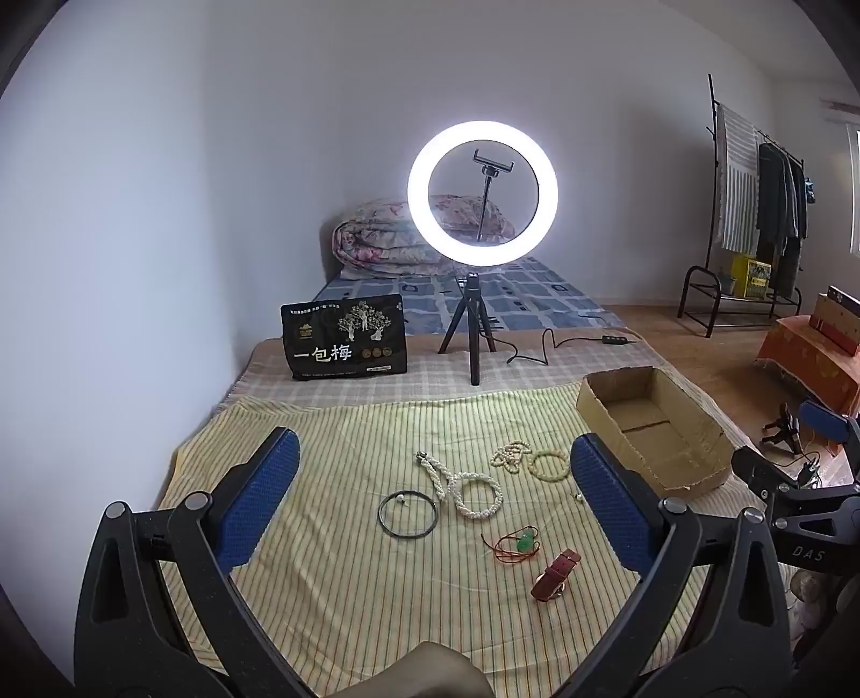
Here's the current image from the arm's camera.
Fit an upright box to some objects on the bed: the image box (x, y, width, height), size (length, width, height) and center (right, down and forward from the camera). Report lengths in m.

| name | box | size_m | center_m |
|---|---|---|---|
| red leather strap | [531, 549, 50, 52] | [0.043, 0.021, 0.048] | [0.116, 0.218, 0.242] |

